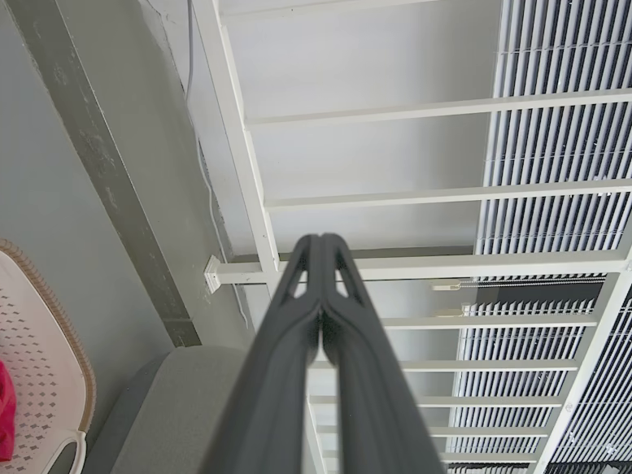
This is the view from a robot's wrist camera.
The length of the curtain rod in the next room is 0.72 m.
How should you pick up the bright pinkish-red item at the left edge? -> Pinch a fold of the soft fabric and lift it slowly so it doesn't snag.
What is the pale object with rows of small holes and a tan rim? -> It looks like a perforated basket.
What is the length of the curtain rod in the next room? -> 0.72 m
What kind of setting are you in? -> You are indoors, in a room with pale walls, a white barred frame and slatted blinds.
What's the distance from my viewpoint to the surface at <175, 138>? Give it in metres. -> 0.845 meters.
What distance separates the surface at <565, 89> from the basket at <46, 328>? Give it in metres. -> 0.928 meters.
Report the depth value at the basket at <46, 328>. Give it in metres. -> 0.444 meters.
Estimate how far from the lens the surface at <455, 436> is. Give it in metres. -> 1.306 meters.
